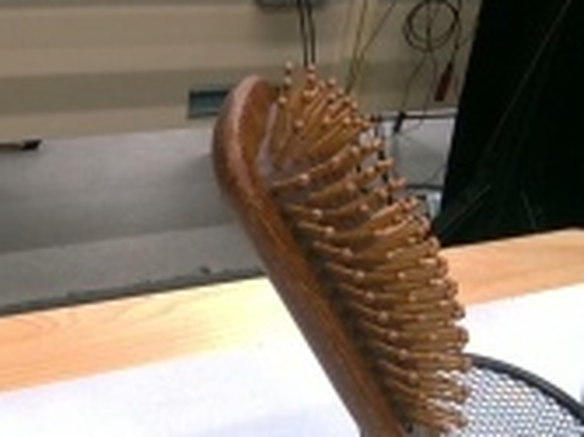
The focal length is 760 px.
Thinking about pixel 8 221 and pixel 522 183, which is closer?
pixel 522 183

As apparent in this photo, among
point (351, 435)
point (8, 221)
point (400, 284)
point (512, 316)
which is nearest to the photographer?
point (400, 284)

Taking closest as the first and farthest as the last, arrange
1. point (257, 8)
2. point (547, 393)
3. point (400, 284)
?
point (400, 284)
point (547, 393)
point (257, 8)

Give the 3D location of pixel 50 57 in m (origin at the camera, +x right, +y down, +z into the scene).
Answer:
(-0.447, -0.300, 1.363)

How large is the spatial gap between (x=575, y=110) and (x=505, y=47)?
17.7 centimetres

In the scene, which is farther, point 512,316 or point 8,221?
point 8,221

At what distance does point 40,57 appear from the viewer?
135.2 cm

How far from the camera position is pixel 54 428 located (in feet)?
1.218

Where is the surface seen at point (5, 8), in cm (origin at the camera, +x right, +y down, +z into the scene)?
(-50.1, -37.0, 127.3)

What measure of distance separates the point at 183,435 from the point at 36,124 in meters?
1.160

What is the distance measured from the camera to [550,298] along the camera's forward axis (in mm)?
577

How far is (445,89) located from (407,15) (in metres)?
0.216

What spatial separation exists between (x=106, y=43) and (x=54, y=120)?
181mm

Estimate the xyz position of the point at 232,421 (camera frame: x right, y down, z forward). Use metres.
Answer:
(-0.032, 0.108, 0.403)

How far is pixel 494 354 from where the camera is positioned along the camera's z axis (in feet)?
1.649

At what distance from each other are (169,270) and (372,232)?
4.863 ft

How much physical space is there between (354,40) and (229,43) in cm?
29.0

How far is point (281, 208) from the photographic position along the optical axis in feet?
0.684

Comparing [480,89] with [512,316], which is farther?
[480,89]

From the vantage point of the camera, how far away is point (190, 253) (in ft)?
5.743

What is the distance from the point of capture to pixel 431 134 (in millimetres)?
2303

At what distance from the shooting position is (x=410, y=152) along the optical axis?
7.182 ft

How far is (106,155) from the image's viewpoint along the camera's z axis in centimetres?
214.5
